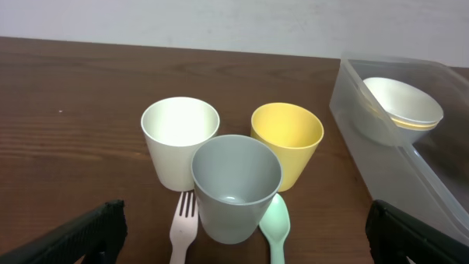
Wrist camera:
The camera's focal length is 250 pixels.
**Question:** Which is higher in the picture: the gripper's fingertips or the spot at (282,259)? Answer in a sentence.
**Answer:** The gripper's fingertips are higher in the picture.

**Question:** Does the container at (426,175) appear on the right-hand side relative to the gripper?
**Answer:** yes

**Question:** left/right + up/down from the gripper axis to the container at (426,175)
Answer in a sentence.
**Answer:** The alignment correction needed for the container at (426,175) in the tool frame is 15.7 centimeters to the right and 6.1 centimeters down.

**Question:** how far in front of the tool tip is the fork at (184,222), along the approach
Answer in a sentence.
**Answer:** Ignoring sideways offset, the fork at (184,222) is ahead of the fingertips along the approach axis by 11.2 centimeters.

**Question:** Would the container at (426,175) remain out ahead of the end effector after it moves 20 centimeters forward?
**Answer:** no

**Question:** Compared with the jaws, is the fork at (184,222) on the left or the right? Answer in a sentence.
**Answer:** Compared with the jaws, the fork at (184,222) is off to the left.

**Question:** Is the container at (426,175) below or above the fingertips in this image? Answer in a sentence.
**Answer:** The container at (426,175) appears above the fingertips in the image.

